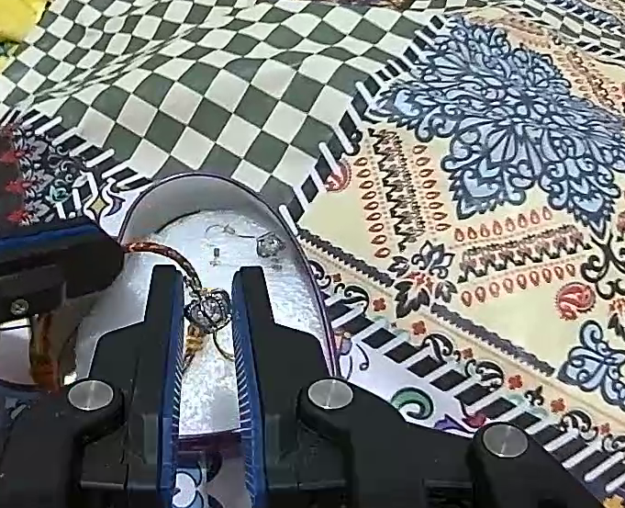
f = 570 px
1. Estimate the real-world distance between the small silver pendant at pixel (208, 310) and the point at (557, 282). Use centimetres. Roughly is fine.
12
2. Please tell me the depth of the point at (136, 60) as seen from the camera. Use centimetres. Roughly is fine.
26
3. What depth does the camera see the point at (546, 399) at in centimetres? Roughly is fine.
18
